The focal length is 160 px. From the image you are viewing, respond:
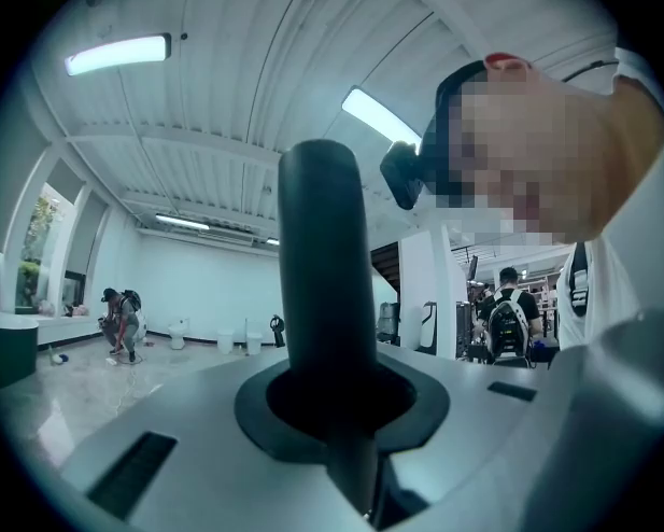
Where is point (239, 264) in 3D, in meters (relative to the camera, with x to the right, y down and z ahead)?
(-2.461, -0.038, 4.001)

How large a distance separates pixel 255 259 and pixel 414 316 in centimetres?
411.4

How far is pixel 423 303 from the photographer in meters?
2.957

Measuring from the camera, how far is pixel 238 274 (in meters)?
3.948

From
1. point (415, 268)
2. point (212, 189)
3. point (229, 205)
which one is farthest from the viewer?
point (415, 268)

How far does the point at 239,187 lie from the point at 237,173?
315 mm

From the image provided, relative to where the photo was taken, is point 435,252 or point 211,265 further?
point 211,265

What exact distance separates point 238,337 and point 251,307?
85.7 centimetres

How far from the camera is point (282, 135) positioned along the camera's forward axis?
132.2cm

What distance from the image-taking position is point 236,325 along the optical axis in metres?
3.711

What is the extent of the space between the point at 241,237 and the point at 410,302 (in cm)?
395.5

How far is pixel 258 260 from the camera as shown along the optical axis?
4273 mm

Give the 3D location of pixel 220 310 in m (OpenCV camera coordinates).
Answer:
(-2.818, 1.131, 3.575)

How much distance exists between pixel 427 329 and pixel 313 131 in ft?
11.083

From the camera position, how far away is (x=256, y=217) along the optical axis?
2.950 metres

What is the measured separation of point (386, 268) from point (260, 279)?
350.3 cm

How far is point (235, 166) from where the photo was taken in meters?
1.694

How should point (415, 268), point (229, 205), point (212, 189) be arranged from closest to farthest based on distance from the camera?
point (212, 189) → point (229, 205) → point (415, 268)

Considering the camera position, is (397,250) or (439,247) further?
(397,250)

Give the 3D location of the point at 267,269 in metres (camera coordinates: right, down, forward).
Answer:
(-1.794, 0.107, 4.349)

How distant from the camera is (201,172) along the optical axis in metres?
1.722

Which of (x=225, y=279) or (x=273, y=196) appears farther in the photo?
(x=225, y=279)

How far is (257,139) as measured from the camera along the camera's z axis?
4.403 ft
